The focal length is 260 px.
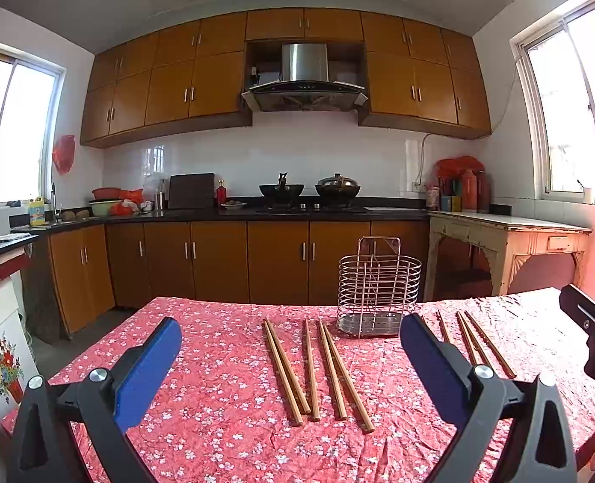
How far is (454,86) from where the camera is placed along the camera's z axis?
1.541 meters

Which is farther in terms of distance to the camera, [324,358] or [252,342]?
[252,342]

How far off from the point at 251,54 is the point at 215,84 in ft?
1.346

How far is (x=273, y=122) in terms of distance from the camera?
1.985 metres

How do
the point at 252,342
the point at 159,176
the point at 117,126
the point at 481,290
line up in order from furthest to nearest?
1. the point at 159,176
2. the point at 117,126
3. the point at 481,290
4. the point at 252,342

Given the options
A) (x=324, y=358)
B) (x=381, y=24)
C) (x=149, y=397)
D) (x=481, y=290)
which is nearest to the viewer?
(x=149, y=397)

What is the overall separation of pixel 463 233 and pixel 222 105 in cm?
168.9

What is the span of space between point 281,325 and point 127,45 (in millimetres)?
2653

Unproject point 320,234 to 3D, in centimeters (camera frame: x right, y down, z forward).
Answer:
(13.7, -4.2, 155.9)

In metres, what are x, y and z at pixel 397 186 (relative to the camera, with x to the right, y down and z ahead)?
(0.823, -0.456, 2.041)

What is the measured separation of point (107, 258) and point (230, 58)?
175.4 centimetres

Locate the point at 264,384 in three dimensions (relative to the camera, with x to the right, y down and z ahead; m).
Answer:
(-0.043, 0.186, 0.306)

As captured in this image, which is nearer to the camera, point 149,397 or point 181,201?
point 149,397

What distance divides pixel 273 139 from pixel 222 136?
43.5cm

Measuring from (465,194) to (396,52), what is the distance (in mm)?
1202

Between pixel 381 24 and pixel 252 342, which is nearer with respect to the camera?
pixel 252 342

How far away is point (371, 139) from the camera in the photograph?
78.18 inches

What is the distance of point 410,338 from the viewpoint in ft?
0.321

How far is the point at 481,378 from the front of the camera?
59mm

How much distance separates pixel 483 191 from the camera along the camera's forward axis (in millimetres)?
1674

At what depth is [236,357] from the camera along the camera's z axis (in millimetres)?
366

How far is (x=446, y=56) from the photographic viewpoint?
1497 mm

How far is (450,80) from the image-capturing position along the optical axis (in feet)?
5.034
